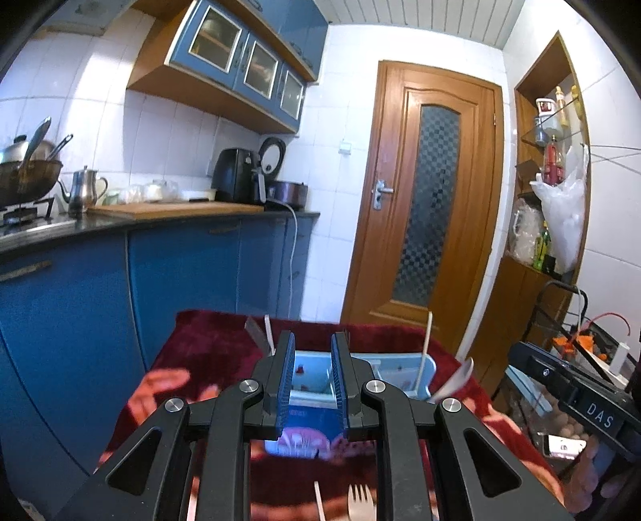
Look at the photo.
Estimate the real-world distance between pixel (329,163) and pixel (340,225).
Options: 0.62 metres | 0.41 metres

0.41 metres

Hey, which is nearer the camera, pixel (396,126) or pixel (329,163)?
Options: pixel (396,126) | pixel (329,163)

pixel (396,126)

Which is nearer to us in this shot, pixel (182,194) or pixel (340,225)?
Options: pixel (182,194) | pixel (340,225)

pixel (182,194)

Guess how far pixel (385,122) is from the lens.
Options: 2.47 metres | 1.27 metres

1.27 metres

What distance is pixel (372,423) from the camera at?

0.07 metres

